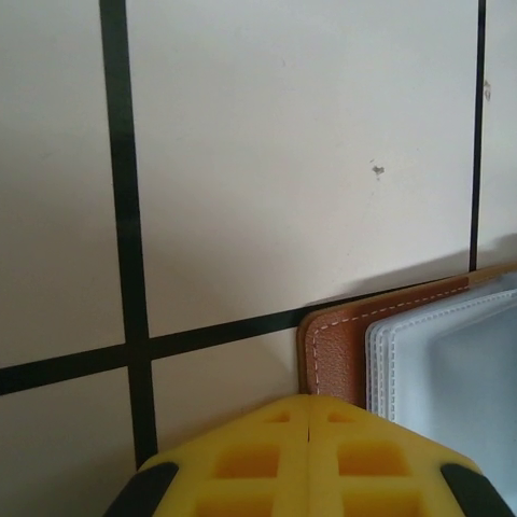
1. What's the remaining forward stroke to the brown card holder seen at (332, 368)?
0.2 inches
